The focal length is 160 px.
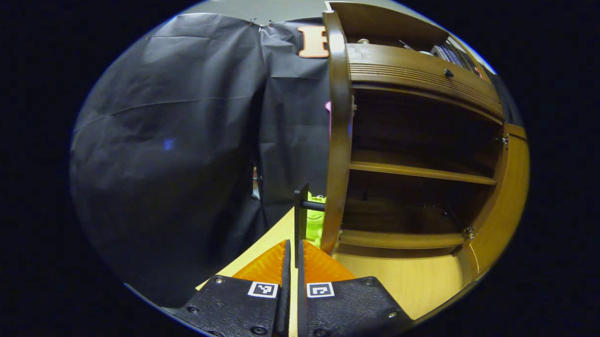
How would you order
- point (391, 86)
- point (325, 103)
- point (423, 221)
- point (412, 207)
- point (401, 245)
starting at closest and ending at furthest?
1. point (391, 86)
2. point (401, 245)
3. point (423, 221)
4. point (412, 207)
5. point (325, 103)

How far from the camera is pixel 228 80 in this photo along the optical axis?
471 millimetres

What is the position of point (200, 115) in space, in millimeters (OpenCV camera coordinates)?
(-325, -201, 411)

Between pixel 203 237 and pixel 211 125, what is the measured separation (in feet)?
1.70

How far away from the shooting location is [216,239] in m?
0.58

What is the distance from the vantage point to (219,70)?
425 millimetres

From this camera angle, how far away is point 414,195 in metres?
0.56

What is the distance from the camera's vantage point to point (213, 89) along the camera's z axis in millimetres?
424

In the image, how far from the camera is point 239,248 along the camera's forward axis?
667mm

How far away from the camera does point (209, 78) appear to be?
15.78 inches

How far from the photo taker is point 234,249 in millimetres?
648

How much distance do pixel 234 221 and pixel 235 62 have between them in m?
0.83

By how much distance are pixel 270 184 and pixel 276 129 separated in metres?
0.29

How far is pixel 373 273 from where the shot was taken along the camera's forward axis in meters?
0.35

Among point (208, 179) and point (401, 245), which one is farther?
point (208, 179)

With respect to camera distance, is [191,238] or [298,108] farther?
[298,108]

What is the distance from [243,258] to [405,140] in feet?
2.63

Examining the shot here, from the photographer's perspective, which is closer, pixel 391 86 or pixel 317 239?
pixel 391 86

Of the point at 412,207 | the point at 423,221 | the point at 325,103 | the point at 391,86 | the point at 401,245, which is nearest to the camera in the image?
the point at 391,86

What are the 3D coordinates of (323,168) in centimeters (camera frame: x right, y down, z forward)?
(11.3, 0.0, 74.0)

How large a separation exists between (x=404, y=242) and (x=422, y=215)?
0.722 feet

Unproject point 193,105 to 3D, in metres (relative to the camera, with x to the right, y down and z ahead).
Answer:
(-0.344, -0.236, 0.380)

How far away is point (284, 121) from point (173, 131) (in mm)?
478
